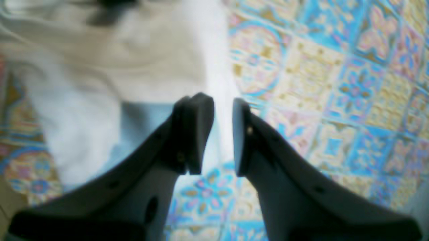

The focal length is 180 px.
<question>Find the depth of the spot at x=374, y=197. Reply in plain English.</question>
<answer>The estimated depth of the spot at x=374, y=197 from the camera is 35.6 centimetres.</answer>
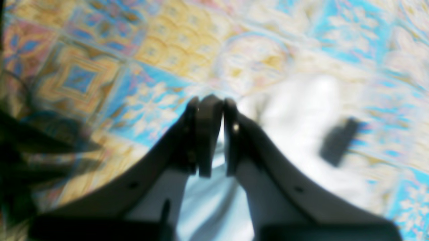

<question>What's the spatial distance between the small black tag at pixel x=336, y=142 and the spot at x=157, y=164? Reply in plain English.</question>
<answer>The segment joining the small black tag at pixel x=336, y=142 and the spot at x=157, y=164 has a length of 22.2 centimetres.</answer>
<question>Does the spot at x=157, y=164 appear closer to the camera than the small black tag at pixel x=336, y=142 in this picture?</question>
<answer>Yes.</answer>
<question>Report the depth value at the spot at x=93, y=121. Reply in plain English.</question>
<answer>The spot at x=93, y=121 is at a depth of 21.1 centimetres.</answer>
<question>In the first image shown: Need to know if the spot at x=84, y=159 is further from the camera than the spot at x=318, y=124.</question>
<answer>No.</answer>
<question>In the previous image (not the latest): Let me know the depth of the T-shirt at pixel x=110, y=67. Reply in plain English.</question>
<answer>The depth of the T-shirt at pixel x=110, y=67 is 17.7 centimetres.</answer>
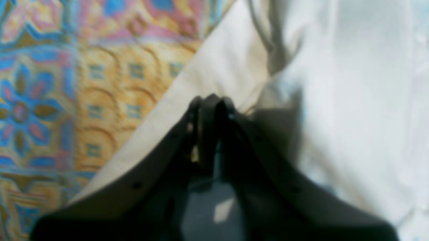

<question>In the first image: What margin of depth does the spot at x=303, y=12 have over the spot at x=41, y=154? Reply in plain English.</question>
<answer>The spot at x=303, y=12 is farther from the camera than the spot at x=41, y=154 by 4.1 centimetres.</answer>
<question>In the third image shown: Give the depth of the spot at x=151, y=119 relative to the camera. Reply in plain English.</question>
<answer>Judging by eye, the spot at x=151, y=119 is 12.2 centimetres from the camera.</answer>
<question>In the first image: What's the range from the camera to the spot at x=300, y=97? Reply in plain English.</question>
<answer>The distance between the lens and the spot at x=300, y=97 is 24.6 centimetres.</answer>
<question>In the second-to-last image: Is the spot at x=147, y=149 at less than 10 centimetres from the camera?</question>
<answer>No.</answer>
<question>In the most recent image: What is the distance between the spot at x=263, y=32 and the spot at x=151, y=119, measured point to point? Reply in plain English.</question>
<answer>Taking depth into account, the spot at x=263, y=32 and the spot at x=151, y=119 are 9.1 centimetres apart.</answer>
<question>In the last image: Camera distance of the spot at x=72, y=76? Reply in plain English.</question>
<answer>Judging by eye, the spot at x=72, y=76 is 12.2 centimetres from the camera.</answer>
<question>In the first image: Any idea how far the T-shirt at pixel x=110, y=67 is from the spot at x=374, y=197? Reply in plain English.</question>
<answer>In the real scene, the T-shirt at pixel x=110, y=67 and the spot at x=374, y=197 are separated by 49.4 centimetres, point to point.</answer>
